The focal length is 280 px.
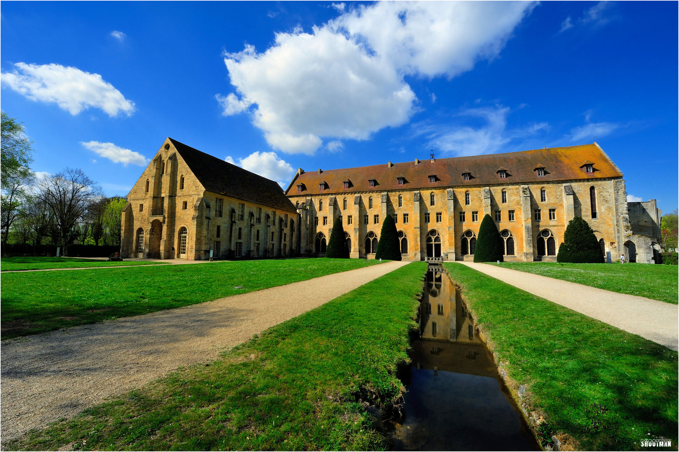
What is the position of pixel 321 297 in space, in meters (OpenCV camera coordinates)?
(-0.72, 2.79, 11.12)

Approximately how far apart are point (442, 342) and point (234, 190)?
1354 inches

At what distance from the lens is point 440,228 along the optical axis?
4194cm

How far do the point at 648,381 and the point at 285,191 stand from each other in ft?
166

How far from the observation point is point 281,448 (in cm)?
311

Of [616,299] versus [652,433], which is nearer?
[652,433]

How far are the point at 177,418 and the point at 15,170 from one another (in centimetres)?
4013

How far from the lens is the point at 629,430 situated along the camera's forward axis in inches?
142

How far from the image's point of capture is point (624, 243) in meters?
34.3

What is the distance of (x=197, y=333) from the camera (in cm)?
641

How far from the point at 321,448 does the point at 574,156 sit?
1980 inches

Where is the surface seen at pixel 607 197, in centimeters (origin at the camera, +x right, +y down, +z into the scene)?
(3354, -354, 3559)

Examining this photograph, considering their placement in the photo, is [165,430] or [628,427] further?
[628,427]

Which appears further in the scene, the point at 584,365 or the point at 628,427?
the point at 584,365

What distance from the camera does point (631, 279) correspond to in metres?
15.8

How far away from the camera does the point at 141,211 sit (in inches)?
1387

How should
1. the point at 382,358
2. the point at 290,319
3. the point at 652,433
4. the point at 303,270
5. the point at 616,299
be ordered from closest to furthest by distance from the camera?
the point at 652,433, the point at 382,358, the point at 290,319, the point at 616,299, the point at 303,270

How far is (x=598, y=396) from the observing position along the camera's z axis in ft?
14.0

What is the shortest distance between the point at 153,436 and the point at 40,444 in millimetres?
1017

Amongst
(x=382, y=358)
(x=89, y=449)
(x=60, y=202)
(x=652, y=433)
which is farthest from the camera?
(x=60, y=202)

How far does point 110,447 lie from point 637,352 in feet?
27.8

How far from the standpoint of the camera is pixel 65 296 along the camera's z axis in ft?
30.9

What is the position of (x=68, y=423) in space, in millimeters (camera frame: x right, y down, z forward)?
(-2946, 2147, 3092)
